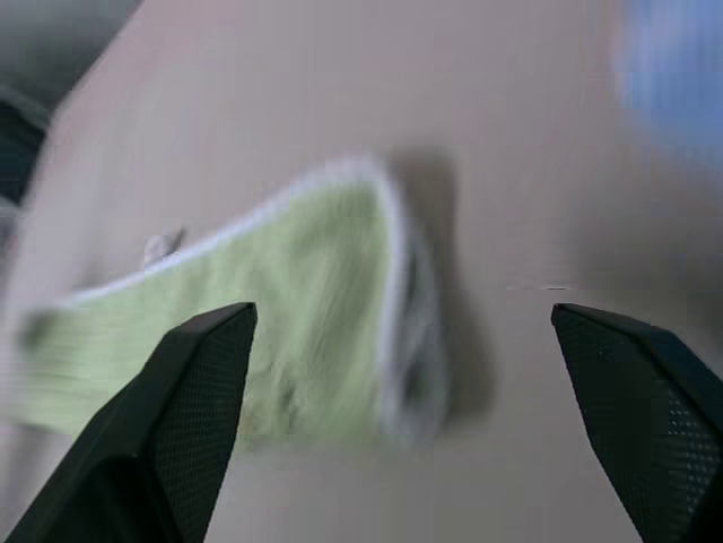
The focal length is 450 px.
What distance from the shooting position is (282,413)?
0.169m

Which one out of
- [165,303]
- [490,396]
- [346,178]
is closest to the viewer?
[490,396]

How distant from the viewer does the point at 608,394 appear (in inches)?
3.15

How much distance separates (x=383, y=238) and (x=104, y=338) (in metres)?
0.237

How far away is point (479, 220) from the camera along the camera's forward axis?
14.4cm

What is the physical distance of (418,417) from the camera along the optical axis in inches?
5.42

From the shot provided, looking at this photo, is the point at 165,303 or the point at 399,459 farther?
the point at 165,303

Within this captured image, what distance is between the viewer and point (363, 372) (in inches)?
6.02

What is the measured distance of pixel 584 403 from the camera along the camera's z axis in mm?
89

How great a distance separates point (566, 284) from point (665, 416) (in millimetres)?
60

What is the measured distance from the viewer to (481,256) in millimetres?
140

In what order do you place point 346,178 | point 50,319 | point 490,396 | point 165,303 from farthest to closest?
point 50,319 → point 165,303 → point 346,178 → point 490,396

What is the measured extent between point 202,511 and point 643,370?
2.87 inches

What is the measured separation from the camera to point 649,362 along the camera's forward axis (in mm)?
68

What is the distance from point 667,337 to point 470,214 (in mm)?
81

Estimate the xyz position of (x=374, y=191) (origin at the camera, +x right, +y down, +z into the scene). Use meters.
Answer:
(0.007, -0.030, 0.168)

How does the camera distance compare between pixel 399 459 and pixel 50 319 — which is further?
pixel 50 319

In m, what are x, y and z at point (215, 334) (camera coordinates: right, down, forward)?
(-0.025, 0.011, 0.078)

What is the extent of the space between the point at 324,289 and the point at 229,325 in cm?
8.4

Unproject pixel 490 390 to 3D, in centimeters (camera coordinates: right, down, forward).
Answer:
(3.9, 3.4, 12.7)

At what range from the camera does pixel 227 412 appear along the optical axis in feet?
0.271

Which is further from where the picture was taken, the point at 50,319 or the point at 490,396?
the point at 50,319

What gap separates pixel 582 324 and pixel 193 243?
22.4 cm
